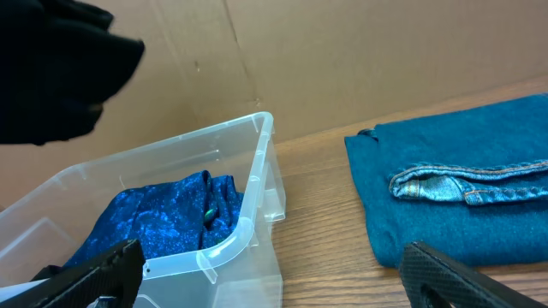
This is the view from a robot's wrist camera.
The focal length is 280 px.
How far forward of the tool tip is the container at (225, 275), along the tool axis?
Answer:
Around 6.9 cm.
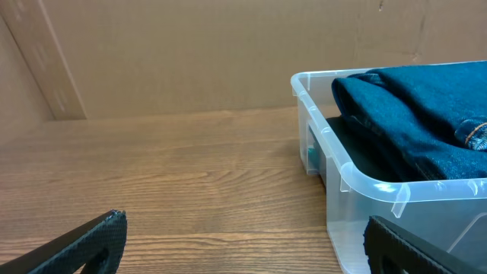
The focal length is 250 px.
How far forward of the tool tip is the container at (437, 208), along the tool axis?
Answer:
Around 5.6 cm.
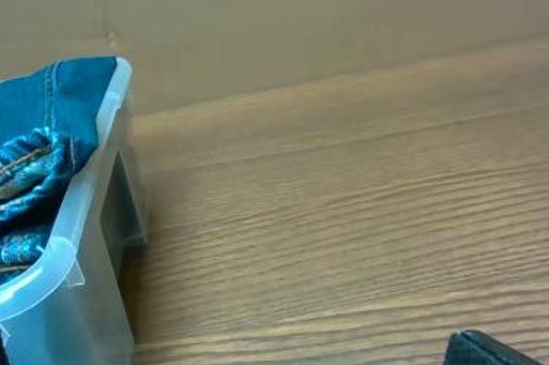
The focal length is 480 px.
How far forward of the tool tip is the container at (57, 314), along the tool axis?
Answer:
Around 8.7 cm.
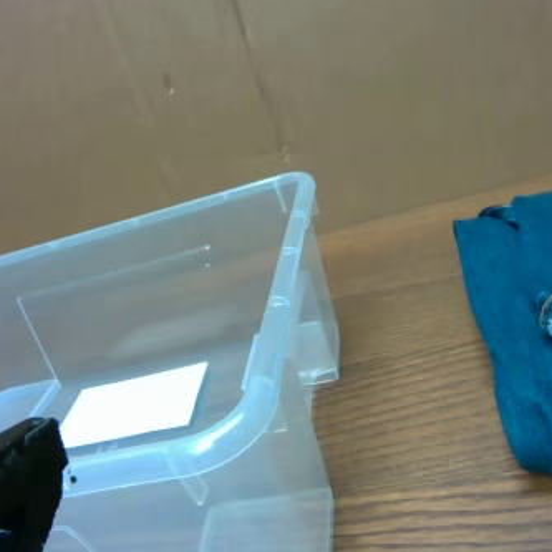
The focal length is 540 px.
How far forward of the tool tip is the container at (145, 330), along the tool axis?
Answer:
Around 33.5 cm.
